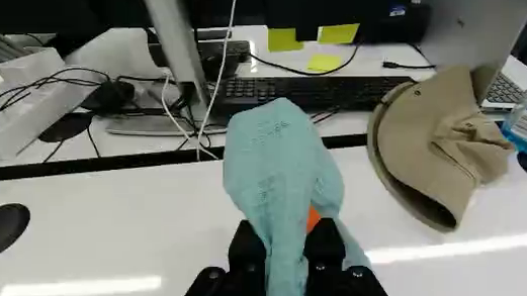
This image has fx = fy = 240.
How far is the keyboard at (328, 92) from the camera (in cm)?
47.0
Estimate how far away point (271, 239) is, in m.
0.122
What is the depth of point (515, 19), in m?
0.359
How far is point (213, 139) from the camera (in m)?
0.424
